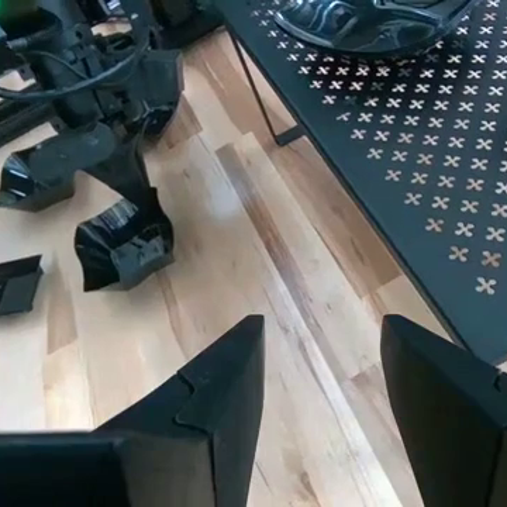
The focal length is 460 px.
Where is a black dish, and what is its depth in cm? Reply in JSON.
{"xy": [366, 28], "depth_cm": 23.4}
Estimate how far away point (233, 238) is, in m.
0.41
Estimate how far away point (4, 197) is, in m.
0.49
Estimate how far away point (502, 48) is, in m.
0.22
